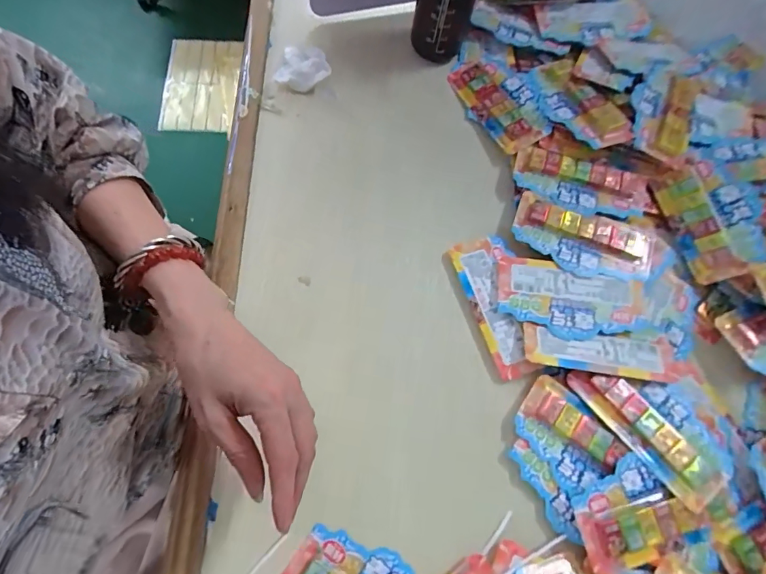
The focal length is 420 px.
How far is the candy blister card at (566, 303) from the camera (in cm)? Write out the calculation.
Edges: (497, 289), (655, 316)
Physical size ~ 16.0 cm
Size in the image = sqrt((655 - 497)**2 + (316 - 289)**2) = 160 px
Distance from the camera = focal length * physical size / size in the image = 420 * 16.0 / 160 = 42.0 cm
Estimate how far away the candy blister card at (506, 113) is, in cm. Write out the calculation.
Edges: (458, 66), (535, 142)
Physical size ~ 13.0 cm
Size in the image = sqrt((535 - 458)**2 + (142 - 66)**2) = 108 px
Distance from the camera = focal length * physical size / size in the image = 420 * 13.0 / 108 = 50.6 cm
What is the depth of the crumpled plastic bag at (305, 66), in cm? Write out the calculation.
Edges: (274, 72), (331, 72)
Physical size ~ 6.8 cm
Size in the image = 331 - 274 = 57 px
Distance from the camera = focal length * physical size / size in the image = 420 * 6.8 / 57 = 50.1 cm
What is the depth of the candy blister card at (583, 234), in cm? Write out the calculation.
Edges: (515, 216), (671, 266)
Physical size ~ 17.2 cm
Size in the image = sqrt((671 - 515)**2 + (266 - 216)**2) = 164 px
Distance from the camera = focal length * physical size / size in the image = 420 * 17.2 / 164 = 44.0 cm
